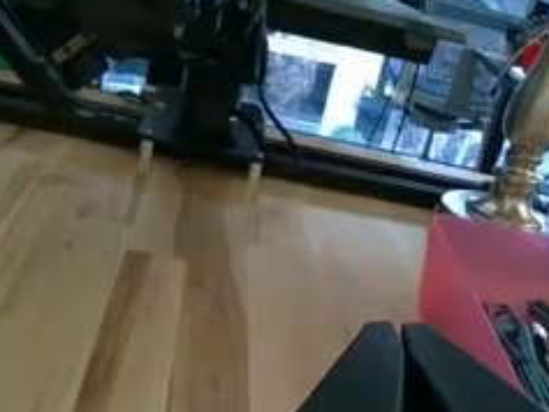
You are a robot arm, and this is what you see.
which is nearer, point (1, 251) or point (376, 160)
Point (1, 251)
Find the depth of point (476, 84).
118.5 inches
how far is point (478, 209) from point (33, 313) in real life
16.7 inches
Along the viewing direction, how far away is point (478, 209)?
27.5 inches
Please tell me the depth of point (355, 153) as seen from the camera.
33.5 inches
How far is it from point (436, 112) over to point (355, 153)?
91.4 inches
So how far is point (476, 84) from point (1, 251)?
108.2 inches
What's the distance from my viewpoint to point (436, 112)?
121.0 inches
